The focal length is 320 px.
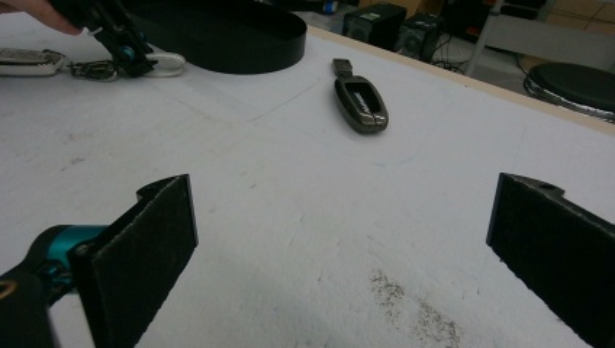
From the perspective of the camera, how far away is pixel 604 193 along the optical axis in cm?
24.3

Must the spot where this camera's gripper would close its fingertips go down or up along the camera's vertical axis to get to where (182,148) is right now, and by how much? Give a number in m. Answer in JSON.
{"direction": "up", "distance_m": 0.026}

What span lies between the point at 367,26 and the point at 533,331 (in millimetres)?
1586

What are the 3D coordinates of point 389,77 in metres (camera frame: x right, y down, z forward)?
(0.095, -0.112, 0.366)

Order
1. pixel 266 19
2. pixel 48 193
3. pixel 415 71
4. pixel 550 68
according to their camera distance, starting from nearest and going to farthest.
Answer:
1. pixel 48 193
2. pixel 415 71
3. pixel 266 19
4. pixel 550 68

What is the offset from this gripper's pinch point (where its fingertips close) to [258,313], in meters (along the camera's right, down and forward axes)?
(-0.032, 0.062, 0.041)

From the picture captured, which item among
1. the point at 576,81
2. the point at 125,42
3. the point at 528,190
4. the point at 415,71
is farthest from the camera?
the point at 576,81

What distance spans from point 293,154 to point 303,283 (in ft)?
0.355

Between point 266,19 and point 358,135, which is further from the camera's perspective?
point 266,19

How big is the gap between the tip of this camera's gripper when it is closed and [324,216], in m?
0.093

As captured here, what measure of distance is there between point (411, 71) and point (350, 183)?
22.4 centimetres

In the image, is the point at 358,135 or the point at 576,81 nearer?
the point at 358,135

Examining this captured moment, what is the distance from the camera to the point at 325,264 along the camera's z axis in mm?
177

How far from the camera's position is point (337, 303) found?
0.161 m

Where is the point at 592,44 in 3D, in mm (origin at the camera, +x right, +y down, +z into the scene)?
(1280, -580, 1408)

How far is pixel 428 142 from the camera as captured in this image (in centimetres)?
27.3

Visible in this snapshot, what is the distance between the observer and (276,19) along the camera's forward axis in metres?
0.430

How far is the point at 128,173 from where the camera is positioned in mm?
217

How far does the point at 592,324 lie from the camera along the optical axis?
0.063 metres

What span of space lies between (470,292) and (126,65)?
0.340 metres

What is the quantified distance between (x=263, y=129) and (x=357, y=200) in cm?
10.5

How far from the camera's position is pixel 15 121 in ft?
0.819

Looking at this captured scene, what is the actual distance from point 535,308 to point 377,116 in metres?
0.169

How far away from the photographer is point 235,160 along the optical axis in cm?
23.6

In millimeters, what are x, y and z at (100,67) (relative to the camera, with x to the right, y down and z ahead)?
(-203, -104, 307)

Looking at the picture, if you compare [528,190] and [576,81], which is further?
[576,81]

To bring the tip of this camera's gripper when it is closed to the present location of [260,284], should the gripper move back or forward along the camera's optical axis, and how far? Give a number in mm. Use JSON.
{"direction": "forward", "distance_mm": 52}
